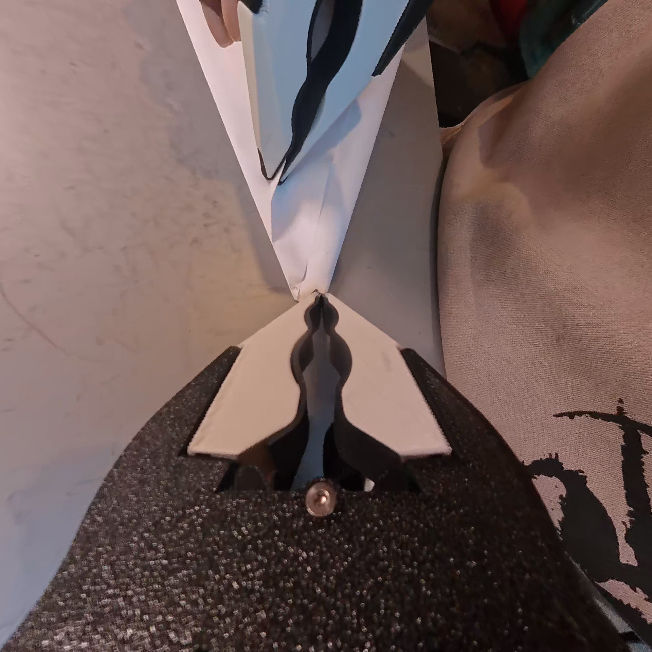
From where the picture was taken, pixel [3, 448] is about 9.9 cm away.
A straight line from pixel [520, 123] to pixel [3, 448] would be 31.4 cm long.
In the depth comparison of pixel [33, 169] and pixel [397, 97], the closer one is pixel [33, 169].
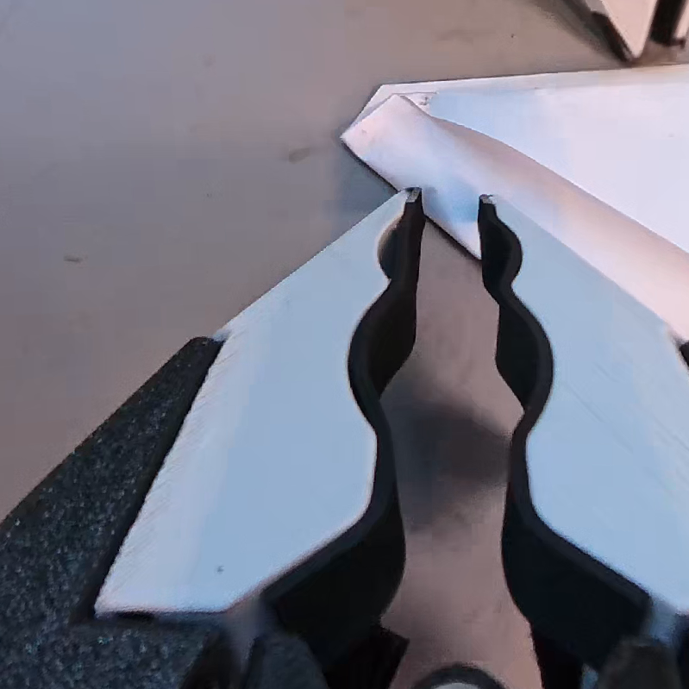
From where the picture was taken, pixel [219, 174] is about 15.6 cm away.
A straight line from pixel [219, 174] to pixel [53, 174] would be 3.4 cm long.
